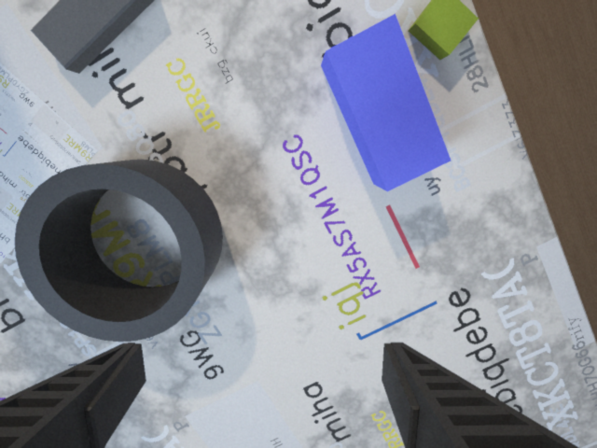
Prompt: Tell me the distance from the camera to the point at <515, 357>. Measure in inches.
Response: It's 10.1 inches away.

Prompt: Which is farther out, the point at <263, 430> or the block @ <385, 105>?
Response: The point at <263, 430>, by depth.

Prompt: distance camera the point at <508, 2>
Measure in inches.
Response: 35.6 inches or so.

Prompt: How far is the point at <176, 250> away from the block @ <385, 105> (inches)?
Response: Looks like 6.4 inches.

Prompt: Determine whether the point at <73, 143> is positioned at a distance of less than 20 inches from the camera. True or false?
Response: True

Prompt: If you stretched a string from the point at <515, 357> straight to the point at <508, 2>, how long would it be (inches)?
Response: ~40.5 inches

Prompt: Can you tell how far the point at <388, 223> is from the camera (inches)?
Response: Roughly 9.1 inches.

